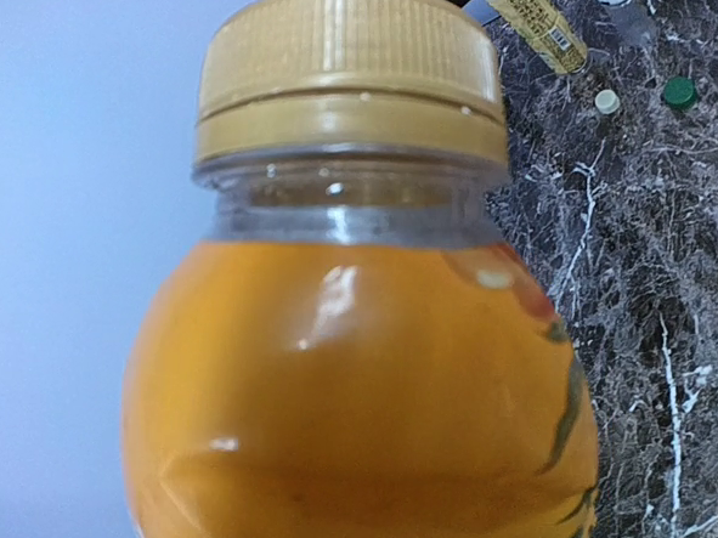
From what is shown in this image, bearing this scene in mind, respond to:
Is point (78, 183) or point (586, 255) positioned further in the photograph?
point (78, 183)

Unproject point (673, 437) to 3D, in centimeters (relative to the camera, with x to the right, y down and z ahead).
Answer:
(26.6, 14.0, 26.1)

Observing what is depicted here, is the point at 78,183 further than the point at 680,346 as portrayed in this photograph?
Yes

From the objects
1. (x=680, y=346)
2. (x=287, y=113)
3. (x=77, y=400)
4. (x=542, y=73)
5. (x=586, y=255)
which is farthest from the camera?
(x=542, y=73)

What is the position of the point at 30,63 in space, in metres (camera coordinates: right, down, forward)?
(-0.484, -0.310, 0.432)

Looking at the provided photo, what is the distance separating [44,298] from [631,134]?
29.80 inches

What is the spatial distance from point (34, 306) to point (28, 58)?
371mm

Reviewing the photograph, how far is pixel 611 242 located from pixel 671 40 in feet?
0.90

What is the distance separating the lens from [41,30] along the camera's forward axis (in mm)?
436

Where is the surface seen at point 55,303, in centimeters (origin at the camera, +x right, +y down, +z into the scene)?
(-40.8, 4.4, 45.7)

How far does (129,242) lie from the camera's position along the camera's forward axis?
522 mm

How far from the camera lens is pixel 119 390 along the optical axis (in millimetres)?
499

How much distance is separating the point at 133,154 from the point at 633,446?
0.70 m

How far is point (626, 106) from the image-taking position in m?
0.40

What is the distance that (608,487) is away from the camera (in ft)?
0.96

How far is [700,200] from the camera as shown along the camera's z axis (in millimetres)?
302

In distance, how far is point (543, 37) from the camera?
1.398ft

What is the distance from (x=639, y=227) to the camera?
1.162 ft

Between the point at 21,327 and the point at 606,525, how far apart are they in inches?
27.77

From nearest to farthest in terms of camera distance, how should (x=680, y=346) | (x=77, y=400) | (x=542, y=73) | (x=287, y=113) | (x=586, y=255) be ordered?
1. (x=287, y=113)
2. (x=680, y=346)
3. (x=586, y=255)
4. (x=77, y=400)
5. (x=542, y=73)

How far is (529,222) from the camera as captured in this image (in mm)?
481

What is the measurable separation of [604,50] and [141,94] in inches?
26.29

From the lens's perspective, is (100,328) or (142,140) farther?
(142,140)
